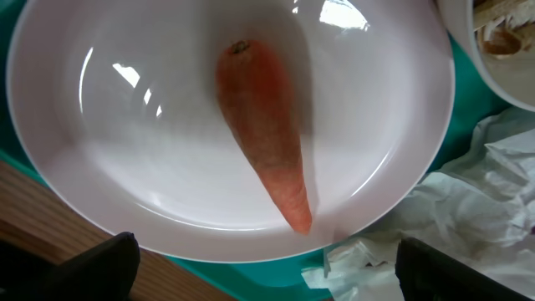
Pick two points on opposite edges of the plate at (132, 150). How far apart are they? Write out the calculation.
Physical size ~ 18.2 cm
Edge pixels: (17, 131), (445, 131)
Size in the image = 445 - 17 = 428 px
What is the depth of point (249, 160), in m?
0.123
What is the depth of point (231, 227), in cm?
19.0
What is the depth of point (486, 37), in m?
0.101
